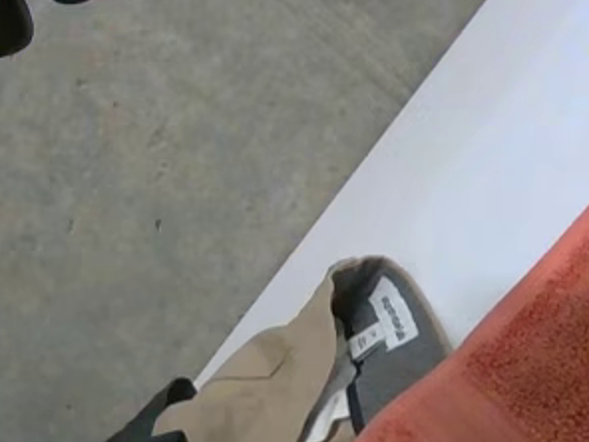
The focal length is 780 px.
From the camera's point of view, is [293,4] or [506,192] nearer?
[506,192]

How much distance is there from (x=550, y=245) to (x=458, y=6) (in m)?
0.382

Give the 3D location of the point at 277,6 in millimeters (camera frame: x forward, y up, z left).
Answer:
(618, 169, 13)

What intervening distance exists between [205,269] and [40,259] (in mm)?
126

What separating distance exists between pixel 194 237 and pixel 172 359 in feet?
0.327

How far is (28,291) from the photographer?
0.596 meters

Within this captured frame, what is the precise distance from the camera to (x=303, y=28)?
0.625 metres

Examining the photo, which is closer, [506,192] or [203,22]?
[506,192]

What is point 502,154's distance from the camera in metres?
0.420

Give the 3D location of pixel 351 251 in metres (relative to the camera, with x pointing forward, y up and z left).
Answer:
(0.521, -0.021, -0.038)

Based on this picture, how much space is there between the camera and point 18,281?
593 mm

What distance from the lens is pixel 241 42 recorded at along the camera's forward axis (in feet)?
2.014

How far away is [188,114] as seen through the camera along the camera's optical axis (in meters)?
0.610

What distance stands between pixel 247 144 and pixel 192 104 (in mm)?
54

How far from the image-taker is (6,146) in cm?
58.0

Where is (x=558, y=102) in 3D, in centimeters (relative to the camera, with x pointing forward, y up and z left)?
(40.6, 6.2, -13.8)

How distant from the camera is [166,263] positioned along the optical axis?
61.9 centimetres

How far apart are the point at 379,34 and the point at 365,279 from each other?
294mm

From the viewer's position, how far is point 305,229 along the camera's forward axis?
0.642 metres

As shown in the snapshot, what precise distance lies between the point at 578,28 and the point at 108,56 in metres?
0.336

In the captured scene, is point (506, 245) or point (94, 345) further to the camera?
point (94, 345)
